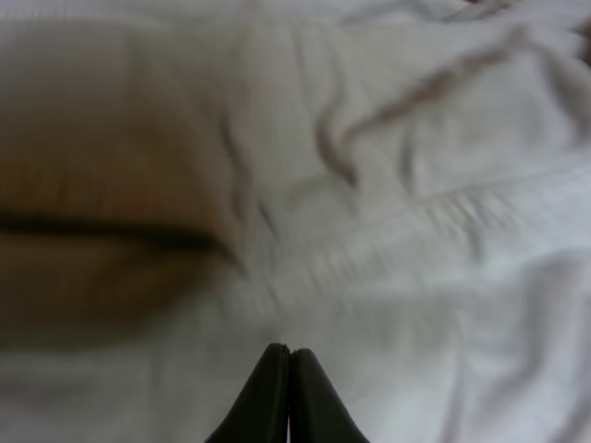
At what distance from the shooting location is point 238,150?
0.164m

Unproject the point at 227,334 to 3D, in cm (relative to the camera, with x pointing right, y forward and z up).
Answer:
(-2.8, 16.3, -4.6)

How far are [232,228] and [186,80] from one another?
2.39 inches

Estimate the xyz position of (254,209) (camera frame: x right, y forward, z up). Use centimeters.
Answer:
(-1.7, 16.8, 0.5)

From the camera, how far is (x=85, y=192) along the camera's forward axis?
0.151 meters

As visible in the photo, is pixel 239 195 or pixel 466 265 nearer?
pixel 239 195

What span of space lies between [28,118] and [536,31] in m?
0.221

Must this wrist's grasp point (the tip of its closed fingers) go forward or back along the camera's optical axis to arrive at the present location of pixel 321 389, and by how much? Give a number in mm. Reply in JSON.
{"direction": "back", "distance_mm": 25}

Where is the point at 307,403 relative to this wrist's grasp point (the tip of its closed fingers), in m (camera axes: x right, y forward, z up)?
(0.004, -0.030, 0.005)

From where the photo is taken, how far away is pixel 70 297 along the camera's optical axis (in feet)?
0.490

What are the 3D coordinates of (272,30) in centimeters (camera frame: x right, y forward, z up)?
(-0.9, 15.9, 7.6)

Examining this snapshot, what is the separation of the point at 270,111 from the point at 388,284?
94 mm

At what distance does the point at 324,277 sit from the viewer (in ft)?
0.578

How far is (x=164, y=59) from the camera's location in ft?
0.496

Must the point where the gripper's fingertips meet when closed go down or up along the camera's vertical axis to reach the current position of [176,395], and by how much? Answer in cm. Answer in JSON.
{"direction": "down", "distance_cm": 3.4}

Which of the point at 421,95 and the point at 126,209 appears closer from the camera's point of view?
the point at 126,209

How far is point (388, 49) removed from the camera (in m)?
0.172

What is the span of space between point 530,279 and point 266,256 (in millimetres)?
142

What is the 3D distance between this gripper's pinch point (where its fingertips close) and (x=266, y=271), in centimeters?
7.6

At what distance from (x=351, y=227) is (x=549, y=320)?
124 millimetres

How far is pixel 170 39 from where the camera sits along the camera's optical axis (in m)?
0.150

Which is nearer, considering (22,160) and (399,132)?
(22,160)

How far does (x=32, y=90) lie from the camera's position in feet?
0.467

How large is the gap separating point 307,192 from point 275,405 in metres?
0.118

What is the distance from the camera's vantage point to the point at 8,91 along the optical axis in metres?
0.140
